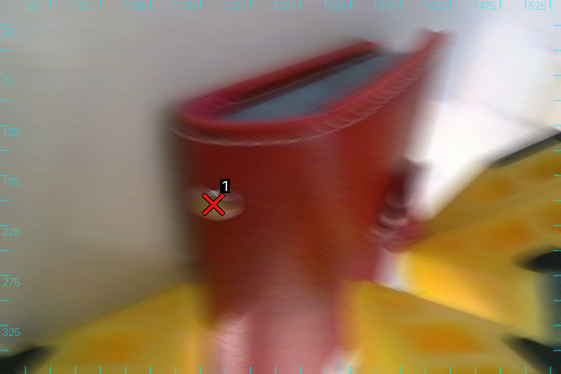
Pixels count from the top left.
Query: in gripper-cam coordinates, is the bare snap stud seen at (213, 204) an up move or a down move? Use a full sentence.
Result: In this camera frame, the fingers aim at the bare snap stud seen at (213, 204) once they move up.
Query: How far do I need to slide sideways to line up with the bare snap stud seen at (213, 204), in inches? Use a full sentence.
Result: To be in line with the bare snap stud seen at (213, 204), the fingertips should slide 0.5 inches to the left.
